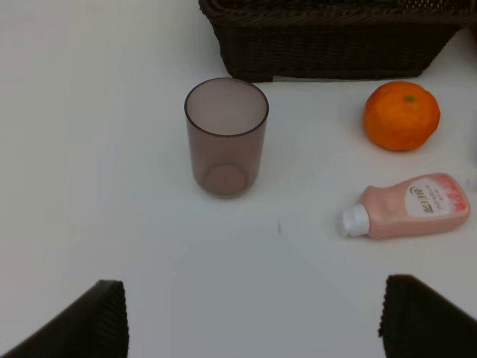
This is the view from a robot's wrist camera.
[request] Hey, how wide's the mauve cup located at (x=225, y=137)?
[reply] The real-world width of the mauve cup located at (x=225, y=137) is close to 6.6 cm.
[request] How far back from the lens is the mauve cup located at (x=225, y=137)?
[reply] The camera is separated from the mauve cup located at (x=225, y=137) by 35.7 cm.
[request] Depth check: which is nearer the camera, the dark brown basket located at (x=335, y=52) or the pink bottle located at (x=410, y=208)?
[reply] Measured from the camera, the closer of the dark brown basket located at (x=335, y=52) and the pink bottle located at (x=410, y=208) is the pink bottle.
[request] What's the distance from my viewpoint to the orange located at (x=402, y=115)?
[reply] Along the camera's viewing axis, the orange located at (x=402, y=115) is 45.3 cm out.
